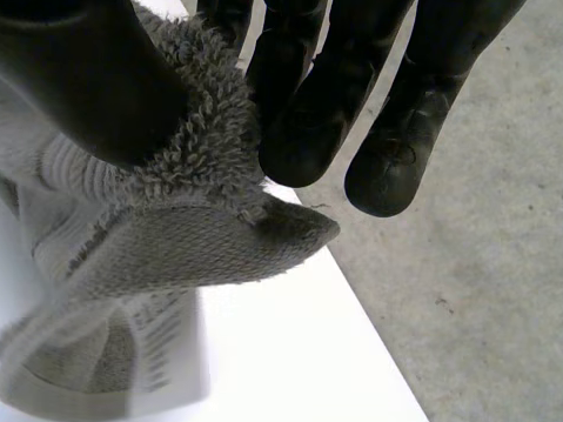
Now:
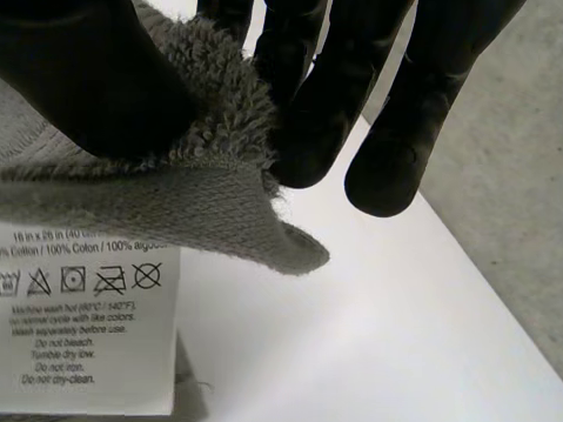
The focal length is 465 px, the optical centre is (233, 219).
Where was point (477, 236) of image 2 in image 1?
[371, 296]
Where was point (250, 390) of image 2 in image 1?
[184, 417]
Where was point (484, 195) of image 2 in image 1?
[378, 266]
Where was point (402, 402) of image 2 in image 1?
out of view
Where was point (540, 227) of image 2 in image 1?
[414, 295]
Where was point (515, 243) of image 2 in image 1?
[397, 305]
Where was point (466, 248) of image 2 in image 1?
[363, 304]
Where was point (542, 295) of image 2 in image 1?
[413, 345]
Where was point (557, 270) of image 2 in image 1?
[423, 328]
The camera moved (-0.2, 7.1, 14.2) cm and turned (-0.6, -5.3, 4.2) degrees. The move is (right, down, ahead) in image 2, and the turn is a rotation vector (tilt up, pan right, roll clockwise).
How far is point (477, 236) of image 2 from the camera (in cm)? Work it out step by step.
Same point in image 1: (371, 296)
Lens distortion: small
With the camera's turn undone = (371, 296) rotated by (0.6, 5.3, -4.2) degrees = (424, 281)
Shift in x = 424 - 477 = -53 px
Pixels from centre = 424 - 233 = 191 px
Depth = (focal length * move right - pixels from centre * move ahead) / shift = (465 * (-0.2) - 191 * 14.2) / (-53) = (-93 - 2712.2) / (-53) = -2805.2 / (-53) = 52.9 cm
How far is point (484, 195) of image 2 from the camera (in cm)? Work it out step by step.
Same point in image 1: (378, 266)
Lens distortion: small
With the camera's turn undone = (378, 266) rotated by (0.6, 5.3, -4.2) degrees = (430, 250)
Shift in y = 250 - 195 = 55 px
Pixels from centre = 250 - 219 = 31 px
Depth = (focal length * move down - pixels from centre * move ahead) / shift = (465 * 7.1 - 31 * 14.2) / 55 = (3301.5 - 440.2) / 55 = 2861.3 / 55 = 52.0 cm
